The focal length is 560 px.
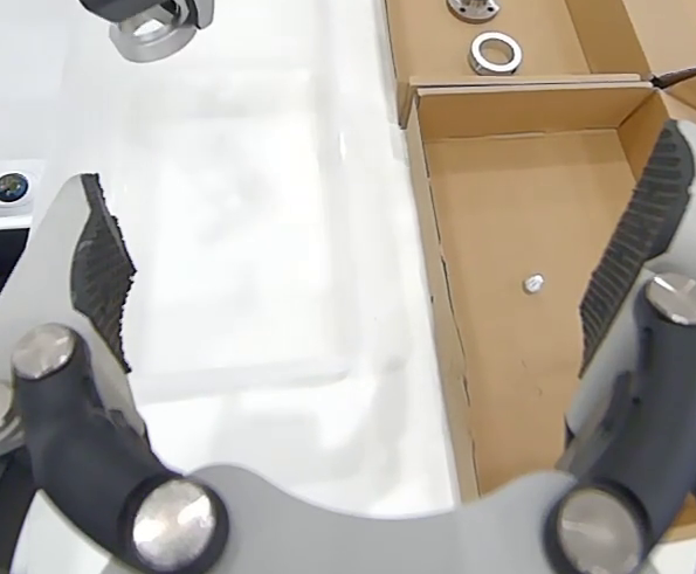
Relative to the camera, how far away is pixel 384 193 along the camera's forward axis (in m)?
0.473

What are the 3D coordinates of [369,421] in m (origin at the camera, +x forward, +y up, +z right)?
(0.423, -0.091, 0.012)

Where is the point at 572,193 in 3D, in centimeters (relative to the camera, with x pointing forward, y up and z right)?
(47.5, 7.7, 19.1)

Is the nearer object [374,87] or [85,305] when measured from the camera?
[85,305]

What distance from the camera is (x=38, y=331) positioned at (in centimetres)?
8.9

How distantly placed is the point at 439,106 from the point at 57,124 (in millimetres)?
318

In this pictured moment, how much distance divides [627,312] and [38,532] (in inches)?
16.08

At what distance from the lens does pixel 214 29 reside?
51.7 cm

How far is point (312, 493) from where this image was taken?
410 mm

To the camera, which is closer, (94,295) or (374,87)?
(94,295)

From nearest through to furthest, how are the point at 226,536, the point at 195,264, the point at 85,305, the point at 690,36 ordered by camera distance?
the point at 226,536 → the point at 85,305 → the point at 195,264 → the point at 690,36

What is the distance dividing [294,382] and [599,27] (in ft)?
1.407

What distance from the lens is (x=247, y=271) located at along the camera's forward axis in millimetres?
450

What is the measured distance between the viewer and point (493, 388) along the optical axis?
427 millimetres

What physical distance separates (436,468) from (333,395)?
85 mm

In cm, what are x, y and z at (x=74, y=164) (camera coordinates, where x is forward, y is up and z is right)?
(46.8, 9.9, -22.6)

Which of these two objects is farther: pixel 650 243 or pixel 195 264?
pixel 195 264

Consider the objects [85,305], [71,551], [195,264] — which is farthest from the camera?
[195,264]

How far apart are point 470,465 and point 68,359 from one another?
0.314 meters

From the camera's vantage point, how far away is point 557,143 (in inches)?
19.21

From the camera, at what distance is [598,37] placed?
500mm

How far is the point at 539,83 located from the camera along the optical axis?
0.432 metres

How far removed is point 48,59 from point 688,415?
161.0 cm
